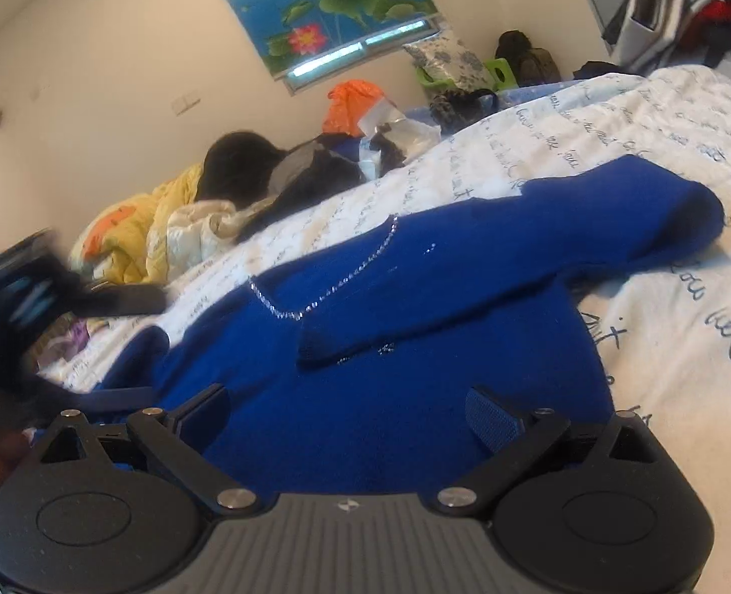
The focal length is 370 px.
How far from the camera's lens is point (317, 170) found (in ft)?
2.597

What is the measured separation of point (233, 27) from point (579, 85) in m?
2.139

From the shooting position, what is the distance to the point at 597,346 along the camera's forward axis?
152 mm

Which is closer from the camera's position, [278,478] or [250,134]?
[278,478]

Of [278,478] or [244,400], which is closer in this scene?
[278,478]

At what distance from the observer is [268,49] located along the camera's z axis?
6.153 feet

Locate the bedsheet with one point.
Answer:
(679, 315)

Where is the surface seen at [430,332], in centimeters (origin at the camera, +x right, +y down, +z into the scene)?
(3.8, 2.1, 21.9)

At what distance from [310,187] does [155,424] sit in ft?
2.446

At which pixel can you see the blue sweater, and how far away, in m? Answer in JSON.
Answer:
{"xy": [378, 414], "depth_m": 0.185}

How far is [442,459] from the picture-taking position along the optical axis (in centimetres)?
14.5

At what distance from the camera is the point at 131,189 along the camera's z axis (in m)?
1.922

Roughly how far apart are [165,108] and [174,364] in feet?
7.084

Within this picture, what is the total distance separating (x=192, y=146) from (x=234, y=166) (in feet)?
4.351

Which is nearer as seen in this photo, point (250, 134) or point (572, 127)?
point (572, 127)

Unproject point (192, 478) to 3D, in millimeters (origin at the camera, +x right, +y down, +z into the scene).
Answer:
(-33, 35, 60)

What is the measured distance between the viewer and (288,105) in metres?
2.039

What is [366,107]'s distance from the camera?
1388 millimetres

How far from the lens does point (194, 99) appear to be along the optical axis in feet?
6.121
